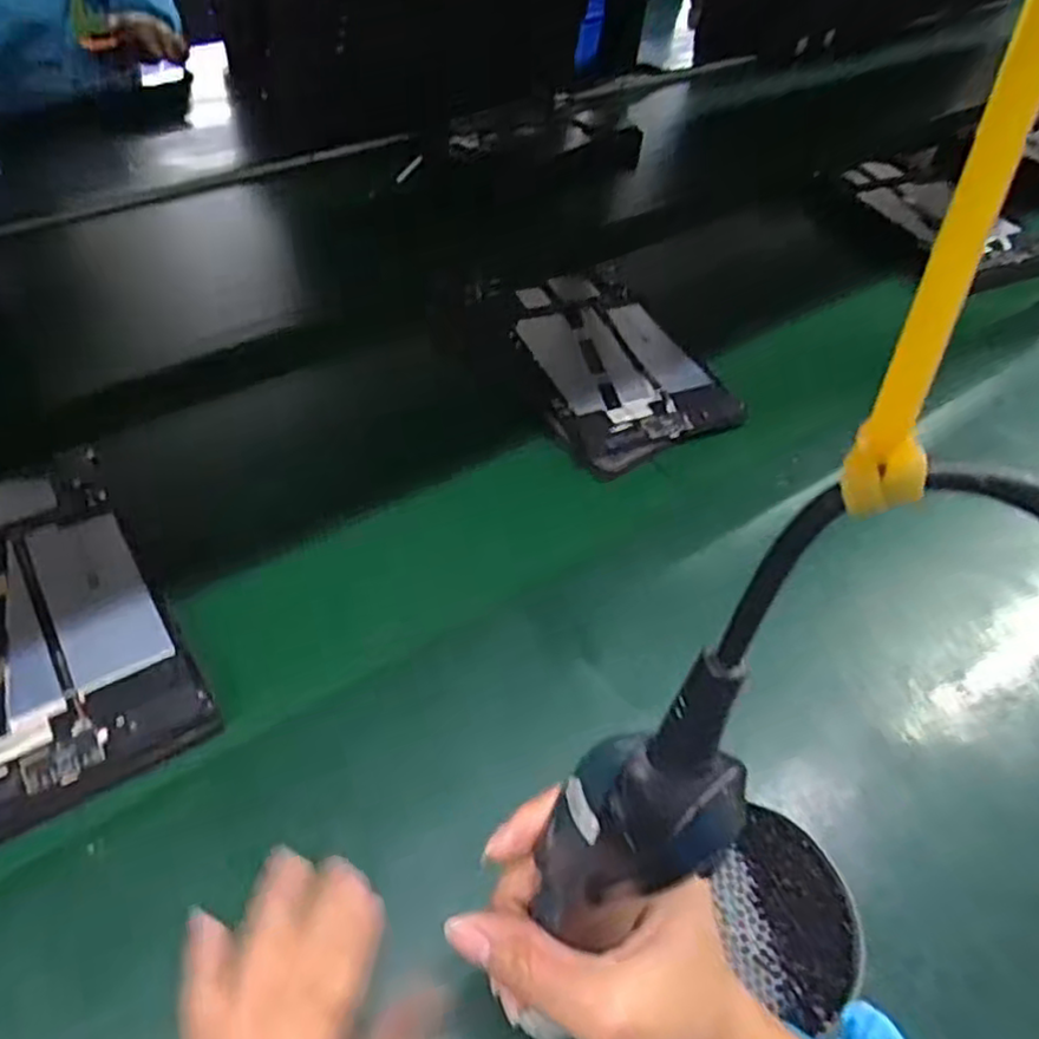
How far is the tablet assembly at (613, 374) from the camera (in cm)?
67.1
